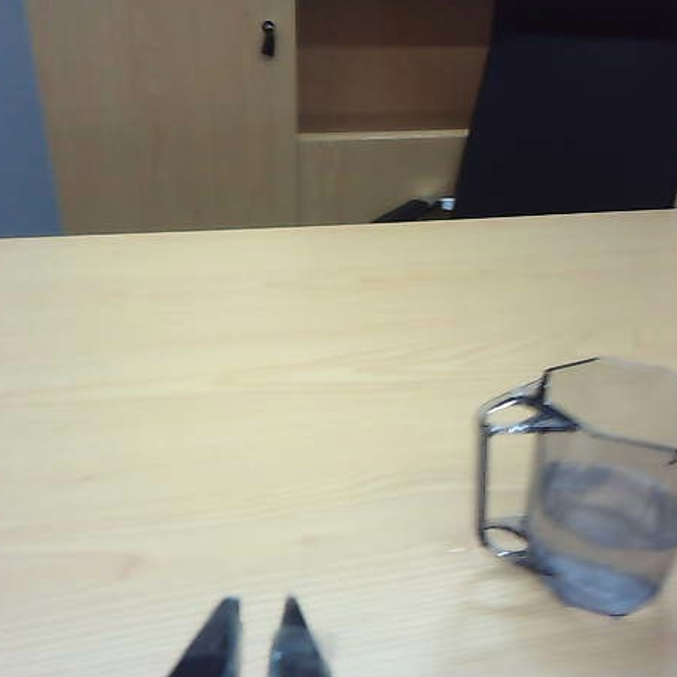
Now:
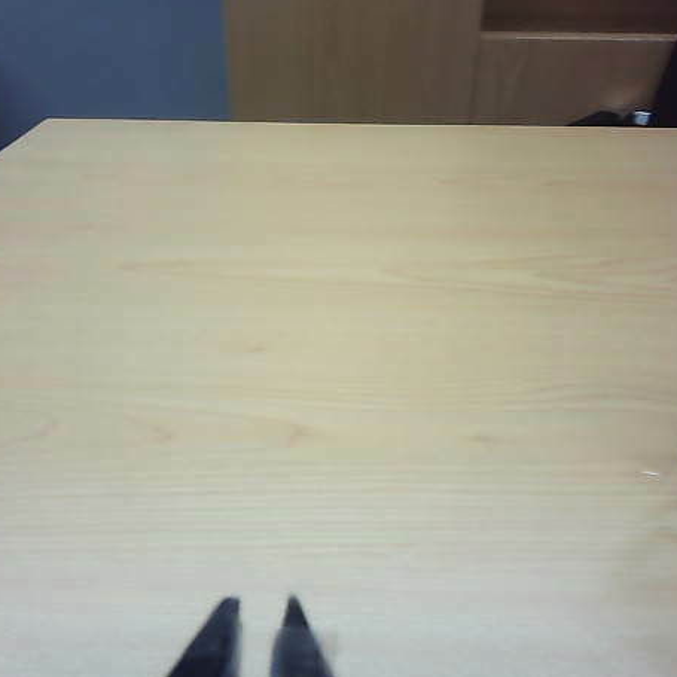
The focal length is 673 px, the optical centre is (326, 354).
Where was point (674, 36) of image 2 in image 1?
[465, 132]
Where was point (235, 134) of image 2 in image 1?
[61, 251]
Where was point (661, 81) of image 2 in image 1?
[458, 172]
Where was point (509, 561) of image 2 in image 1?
[336, 660]
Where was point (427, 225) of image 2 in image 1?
[254, 330]
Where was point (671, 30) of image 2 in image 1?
[462, 126]
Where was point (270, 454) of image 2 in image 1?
[102, 591]
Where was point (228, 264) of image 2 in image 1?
[56, 390]
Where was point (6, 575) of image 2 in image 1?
out of view
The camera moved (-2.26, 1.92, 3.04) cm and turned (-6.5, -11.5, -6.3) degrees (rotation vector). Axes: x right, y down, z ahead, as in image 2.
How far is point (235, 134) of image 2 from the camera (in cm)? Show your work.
In image 1: (61, 251)
Lens distortion: small
Corrected for the turn = (61, 251) rotated by (6.5, 11.5, 6.3) degrees = (219, 158)
Parallax in y = 158 - 134 = 24 px
Pixels from centre = 158 - 354 = -196 px
Depth = (focal length * move down - pixels from centre * move ahead) / parallax = (673 * 1.92 - (-196) * 3.04) / 24 = (1292.16 - (-595.84)) / 24 = 1888 / 24 = 78.7 cm
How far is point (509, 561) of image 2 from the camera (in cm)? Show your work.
In image 1: (336, 660)
Lens distortion: small
Corrected for the turn = (336, 660) rotated by (6.5, 11.5, 6.3) degrees = (441, 583)
Parallax in x = 441 - 509 = -68 px
Pixels from centre = 441 - 326 = 115 px
Depth = (focal length * move right - pixels from centre * move ahead) / parallax = (673 * (-2.26) - 115 * 3.04) / (-68) = (-1520.98 - 349.6) / (-68) = -1870.58 / (-68) = 27.5 cm
